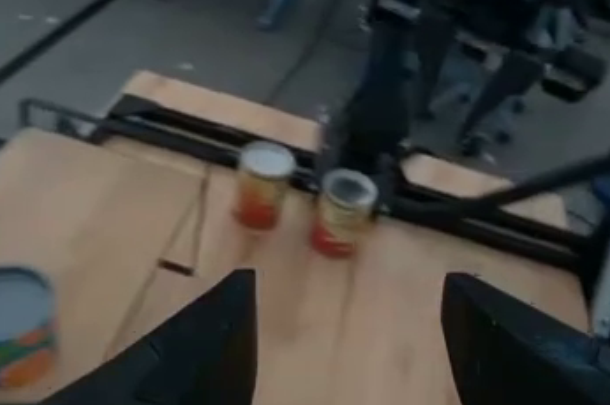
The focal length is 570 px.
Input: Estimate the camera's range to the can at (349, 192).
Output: Roughly 744mm.
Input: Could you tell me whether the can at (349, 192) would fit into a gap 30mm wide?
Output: No.
